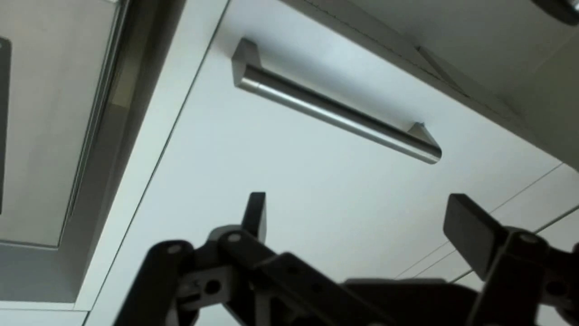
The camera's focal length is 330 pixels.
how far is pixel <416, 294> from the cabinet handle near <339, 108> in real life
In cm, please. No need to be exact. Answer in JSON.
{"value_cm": 14}
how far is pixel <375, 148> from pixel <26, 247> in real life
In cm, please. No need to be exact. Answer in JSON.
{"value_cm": 32}
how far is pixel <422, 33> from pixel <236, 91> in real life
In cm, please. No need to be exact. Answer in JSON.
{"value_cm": 53}
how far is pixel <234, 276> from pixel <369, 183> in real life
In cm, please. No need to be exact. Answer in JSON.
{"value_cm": 23}
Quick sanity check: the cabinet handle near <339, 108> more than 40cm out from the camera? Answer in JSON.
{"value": false}
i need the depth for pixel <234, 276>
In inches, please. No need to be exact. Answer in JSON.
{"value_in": 5}
